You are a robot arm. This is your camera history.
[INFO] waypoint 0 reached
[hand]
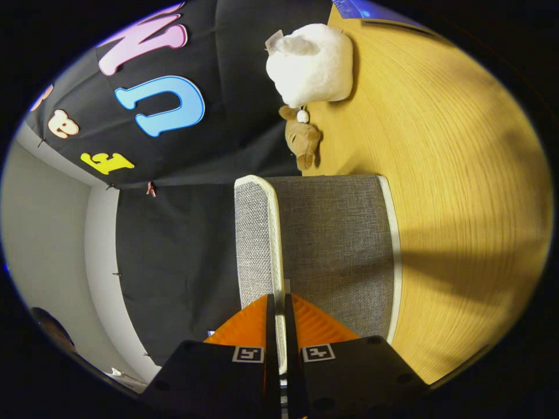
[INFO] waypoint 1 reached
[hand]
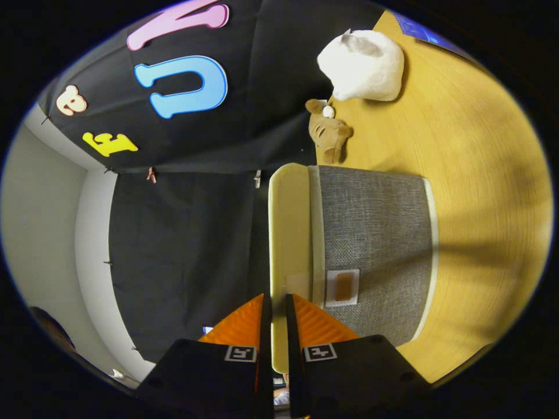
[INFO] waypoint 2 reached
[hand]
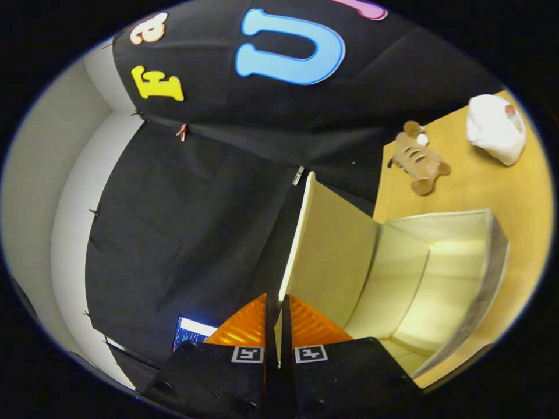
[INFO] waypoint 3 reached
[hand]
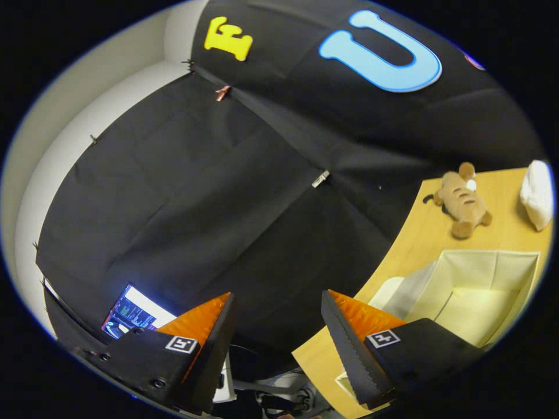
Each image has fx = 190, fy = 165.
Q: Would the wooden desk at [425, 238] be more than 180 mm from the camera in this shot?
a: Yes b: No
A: a
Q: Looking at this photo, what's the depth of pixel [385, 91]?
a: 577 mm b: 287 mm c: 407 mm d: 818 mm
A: c
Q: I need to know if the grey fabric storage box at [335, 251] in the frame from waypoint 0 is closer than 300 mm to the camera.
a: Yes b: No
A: a
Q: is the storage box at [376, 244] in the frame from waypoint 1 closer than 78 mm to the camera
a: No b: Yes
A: a
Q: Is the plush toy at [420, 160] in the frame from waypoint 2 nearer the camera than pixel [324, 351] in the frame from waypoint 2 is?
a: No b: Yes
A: a
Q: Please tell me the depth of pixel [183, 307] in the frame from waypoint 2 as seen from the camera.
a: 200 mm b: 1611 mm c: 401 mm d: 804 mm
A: d
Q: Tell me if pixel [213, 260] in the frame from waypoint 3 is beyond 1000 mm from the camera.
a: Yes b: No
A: b
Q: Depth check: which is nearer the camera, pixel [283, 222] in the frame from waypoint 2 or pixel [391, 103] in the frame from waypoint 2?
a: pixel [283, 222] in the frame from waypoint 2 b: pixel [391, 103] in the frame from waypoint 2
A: b
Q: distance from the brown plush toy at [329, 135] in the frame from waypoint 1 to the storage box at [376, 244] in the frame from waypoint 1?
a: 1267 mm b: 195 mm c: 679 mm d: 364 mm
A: d
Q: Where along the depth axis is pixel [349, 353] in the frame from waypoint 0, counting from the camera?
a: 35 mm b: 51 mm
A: b
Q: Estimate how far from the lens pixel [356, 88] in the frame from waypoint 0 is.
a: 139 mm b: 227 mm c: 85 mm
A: b
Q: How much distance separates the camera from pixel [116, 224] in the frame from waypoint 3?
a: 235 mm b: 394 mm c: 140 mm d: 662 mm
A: d
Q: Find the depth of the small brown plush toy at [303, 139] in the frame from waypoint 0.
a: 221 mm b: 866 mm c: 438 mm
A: c
